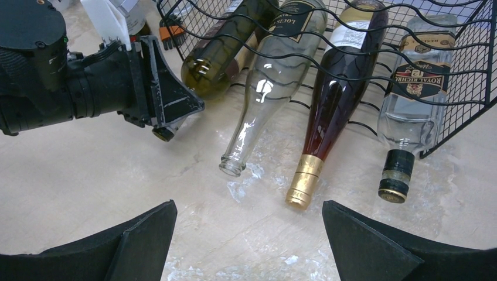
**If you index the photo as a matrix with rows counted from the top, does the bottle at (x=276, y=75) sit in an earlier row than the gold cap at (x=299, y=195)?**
yes

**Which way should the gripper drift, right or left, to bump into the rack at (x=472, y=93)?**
right

